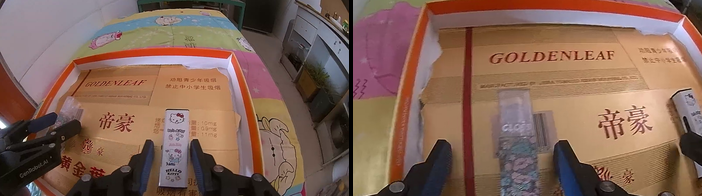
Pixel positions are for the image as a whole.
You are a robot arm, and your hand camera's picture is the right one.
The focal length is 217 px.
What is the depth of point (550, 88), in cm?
15.2
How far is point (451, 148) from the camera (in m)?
0.121
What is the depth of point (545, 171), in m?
0.118
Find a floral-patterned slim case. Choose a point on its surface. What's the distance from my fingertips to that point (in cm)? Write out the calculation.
Where the fingertips would meet: at (504, 144), depth ~ 13.1 cm
Floral-patterned slim case: at (520, 184), depth ~ 9.8 cm
Ahead = object depth - fingertip depth = 9.8 - 13.1 = -3.3 cm
Right of the fingertips ~ 0.8 cm
Down from the fingertips ~ 1.2 cm
Straight-line distance = sqrt(ahead**2 + right**2 + down**2) = sqrt((-3.3)**2 + 0.8**2 + 1.2**2) = 3.6 cm
